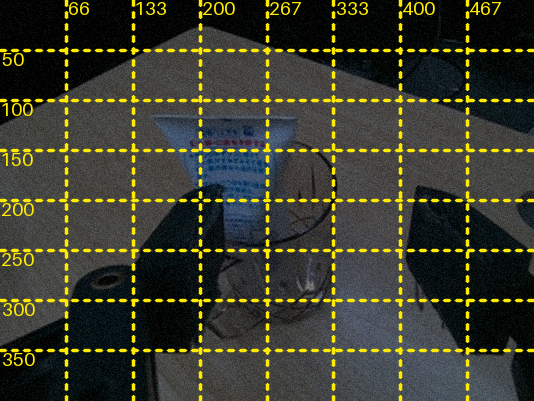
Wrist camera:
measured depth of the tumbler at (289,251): 175 millimeters.
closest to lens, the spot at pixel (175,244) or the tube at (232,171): The spot at pixel (175,244).
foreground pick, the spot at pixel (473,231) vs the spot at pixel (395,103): The spot at pixel (473,231).
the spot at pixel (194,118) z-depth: 148 millimeters.
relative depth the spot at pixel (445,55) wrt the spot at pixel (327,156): 1258 millimeters.
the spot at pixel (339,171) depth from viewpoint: 331 millimeters.
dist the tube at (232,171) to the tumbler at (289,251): 48 millimeters.
